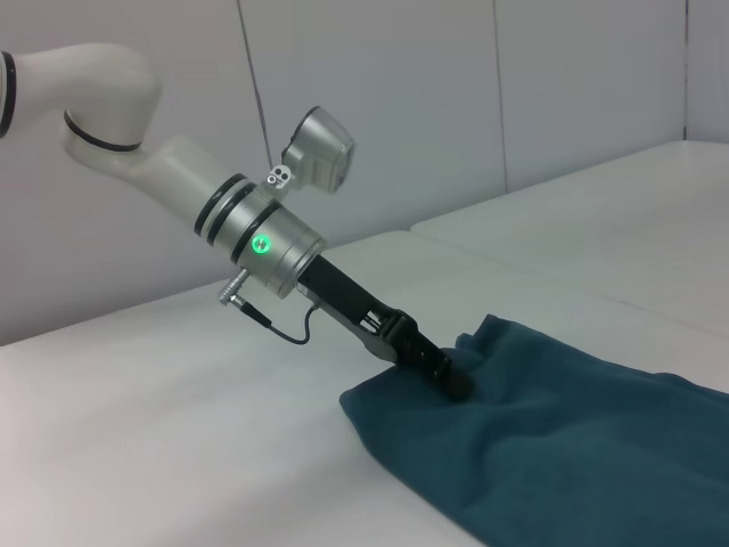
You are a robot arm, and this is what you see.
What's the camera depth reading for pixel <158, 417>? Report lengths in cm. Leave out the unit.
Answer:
60.8
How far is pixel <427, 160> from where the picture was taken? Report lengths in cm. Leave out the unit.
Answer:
104.2
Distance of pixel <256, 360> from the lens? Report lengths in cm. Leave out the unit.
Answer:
68.4
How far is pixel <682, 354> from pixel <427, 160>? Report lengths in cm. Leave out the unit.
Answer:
55.2
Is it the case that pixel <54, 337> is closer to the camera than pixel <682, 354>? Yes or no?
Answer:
No
